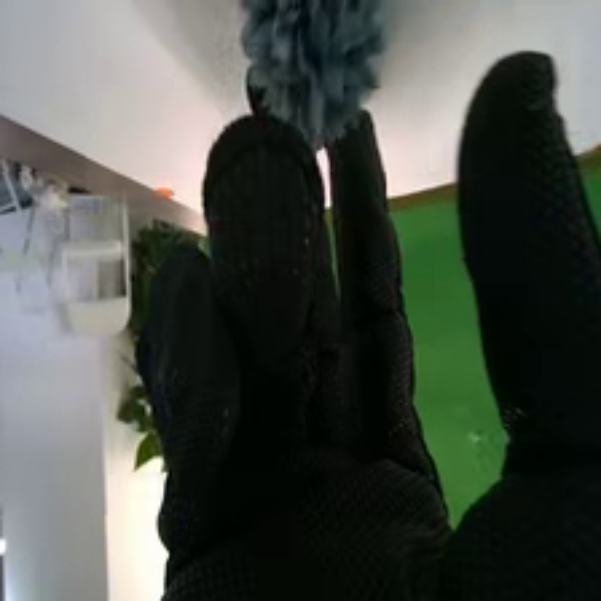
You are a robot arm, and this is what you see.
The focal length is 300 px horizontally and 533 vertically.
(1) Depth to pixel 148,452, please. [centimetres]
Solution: 250.4 cm
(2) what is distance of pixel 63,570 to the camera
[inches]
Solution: 89.8 in
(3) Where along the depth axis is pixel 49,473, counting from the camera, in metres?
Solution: 2.312 m
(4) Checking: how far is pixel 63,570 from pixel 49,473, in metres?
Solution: 0.423 m
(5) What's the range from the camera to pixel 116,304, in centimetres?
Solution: 234.4 cm
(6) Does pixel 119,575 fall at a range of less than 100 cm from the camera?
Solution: No
